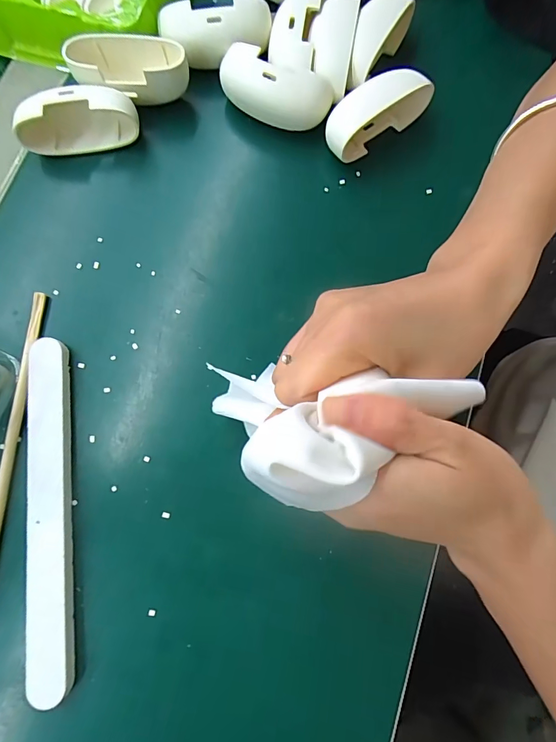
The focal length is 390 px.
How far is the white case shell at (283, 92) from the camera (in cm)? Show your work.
Edge pixels: (220, 65), (328, 113)
Actual span: about 7.1 cm
Span in pixels = sqrt((328 - 220)^2 + (113 - 65)^2) = 118 px
Depth = focal length * actual span / span in pixels = 390 * 7.1 / 118 = 23.5 cm
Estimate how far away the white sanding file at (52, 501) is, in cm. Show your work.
Edge pixels: (50, 337), (50, 708)
Actual span: about 18.7 cm
Span in pixels = 708 - 337 = 371 px
Depth = focal length * actual span / span in pixels = 390 * 18.7 / 371 = 19.7 cm
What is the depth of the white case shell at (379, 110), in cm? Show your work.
Edge pixels: (327, 146), (429, 79)
Actual span: about 7.3 cm
Span in pixels = sqrt((429 - 327)^2 + (146 - 79)^2) = 122 px
Depth = focal length * actual span / span in pixels = 390 * 7.3 / 122 = 23.3 cm
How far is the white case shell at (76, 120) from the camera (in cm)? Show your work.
Edge pixels: (12, 127), (138, 113)
Actual span: about 7.4 cm
Span in pixels = sqrt((138 - 12)^2 + (127 - 113)^2) = 127 px
Depth = focal length * actual span / span in pixels = 390 * 7.4 / 127 = 22.7 cm
